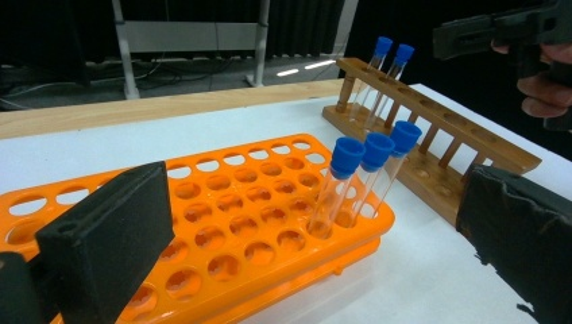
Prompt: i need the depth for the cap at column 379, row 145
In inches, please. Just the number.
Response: 6.4

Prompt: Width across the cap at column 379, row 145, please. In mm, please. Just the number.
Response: 14

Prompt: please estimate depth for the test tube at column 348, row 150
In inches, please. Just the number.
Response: 6.3

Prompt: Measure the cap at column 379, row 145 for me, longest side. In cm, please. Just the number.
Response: 2.2

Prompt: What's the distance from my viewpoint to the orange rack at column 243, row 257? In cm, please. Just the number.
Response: 17.0

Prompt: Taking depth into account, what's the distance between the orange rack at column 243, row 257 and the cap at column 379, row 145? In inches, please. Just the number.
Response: 4.0

